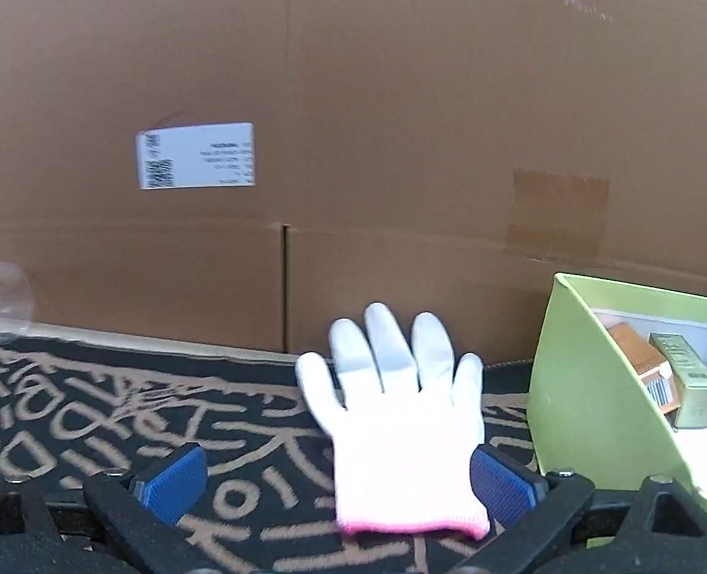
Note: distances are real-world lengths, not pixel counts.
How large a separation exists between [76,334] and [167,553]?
0.334 metres

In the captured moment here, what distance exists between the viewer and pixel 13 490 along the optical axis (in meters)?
0.067

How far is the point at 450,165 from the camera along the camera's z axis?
0.271 meters

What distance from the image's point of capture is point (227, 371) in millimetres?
293

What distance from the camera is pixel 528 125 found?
0.842ft

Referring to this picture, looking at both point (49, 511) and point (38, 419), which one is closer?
point (49, 511)

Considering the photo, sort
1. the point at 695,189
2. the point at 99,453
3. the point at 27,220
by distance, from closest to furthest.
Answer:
the point at 99,453, the point at 695,189, the point at 27,220

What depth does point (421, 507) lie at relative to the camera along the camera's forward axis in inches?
7.34

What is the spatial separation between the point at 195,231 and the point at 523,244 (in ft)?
0.721

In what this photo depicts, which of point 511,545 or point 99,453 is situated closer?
point 511,545

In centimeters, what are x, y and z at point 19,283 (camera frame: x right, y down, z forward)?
(-28.4, -1.1, 31.2)

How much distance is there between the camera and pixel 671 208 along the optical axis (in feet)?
0.876

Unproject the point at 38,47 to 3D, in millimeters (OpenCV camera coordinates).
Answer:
(-229, -189, 243)

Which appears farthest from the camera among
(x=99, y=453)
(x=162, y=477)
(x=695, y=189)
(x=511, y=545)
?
(x=695, y=189)

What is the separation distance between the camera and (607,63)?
0.234 m

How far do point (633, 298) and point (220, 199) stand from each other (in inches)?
10.70

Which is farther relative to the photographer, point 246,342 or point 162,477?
point 246,342

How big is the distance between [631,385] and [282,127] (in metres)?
0.233

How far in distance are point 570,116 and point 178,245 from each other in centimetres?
27.6

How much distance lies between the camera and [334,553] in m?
0.166

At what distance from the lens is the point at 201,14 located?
0.238 metres

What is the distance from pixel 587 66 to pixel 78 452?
378 mm

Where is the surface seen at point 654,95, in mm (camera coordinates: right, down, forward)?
(203, -135, 238)
